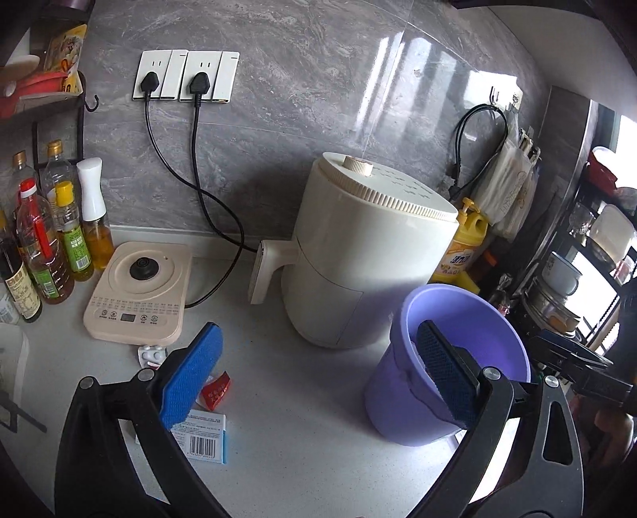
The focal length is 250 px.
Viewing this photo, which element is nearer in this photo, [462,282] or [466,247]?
[466,247]

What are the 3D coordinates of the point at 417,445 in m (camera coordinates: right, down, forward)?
(0.133, 0.255, 0.236)

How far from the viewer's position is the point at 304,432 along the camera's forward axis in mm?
251

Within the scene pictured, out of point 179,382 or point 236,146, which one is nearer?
point 179,382

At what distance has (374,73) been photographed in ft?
1.129

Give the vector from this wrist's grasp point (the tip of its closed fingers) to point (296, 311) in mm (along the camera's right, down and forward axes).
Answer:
(-32, 50, 231)

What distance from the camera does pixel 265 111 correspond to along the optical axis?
0.351 meters

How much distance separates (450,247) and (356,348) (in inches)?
14.16

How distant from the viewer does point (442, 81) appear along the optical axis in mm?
367

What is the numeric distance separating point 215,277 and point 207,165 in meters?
0.206

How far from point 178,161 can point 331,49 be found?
0.326 m

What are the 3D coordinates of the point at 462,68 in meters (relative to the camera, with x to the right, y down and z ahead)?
(0.317, -0.410, 0.349)

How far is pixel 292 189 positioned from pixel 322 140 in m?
0.107

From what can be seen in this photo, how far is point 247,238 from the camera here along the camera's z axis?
48.4 cm

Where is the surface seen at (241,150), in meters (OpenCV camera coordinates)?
(-0.132, -0.182, 0.381)

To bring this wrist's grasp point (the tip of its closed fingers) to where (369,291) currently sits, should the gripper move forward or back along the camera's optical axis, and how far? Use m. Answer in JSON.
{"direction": "forward", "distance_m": 0.168}

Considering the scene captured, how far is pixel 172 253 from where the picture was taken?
408mm

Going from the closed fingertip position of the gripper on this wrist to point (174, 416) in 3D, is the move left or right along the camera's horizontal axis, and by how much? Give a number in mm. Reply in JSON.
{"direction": "left", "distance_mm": 49}

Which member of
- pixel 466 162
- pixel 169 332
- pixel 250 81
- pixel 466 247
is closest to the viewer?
pixel 169 332

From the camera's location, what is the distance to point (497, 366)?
0.800 feet

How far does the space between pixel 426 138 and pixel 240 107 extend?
37.6 cm

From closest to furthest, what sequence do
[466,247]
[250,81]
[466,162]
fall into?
[250,81], [466,162], [466,247]

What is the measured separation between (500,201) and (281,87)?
0.570 meters

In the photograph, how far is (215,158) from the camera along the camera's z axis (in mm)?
376

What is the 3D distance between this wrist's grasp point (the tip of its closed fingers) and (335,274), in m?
0.163

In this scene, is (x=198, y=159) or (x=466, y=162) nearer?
(x=198, y=159)

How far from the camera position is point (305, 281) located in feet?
1.089
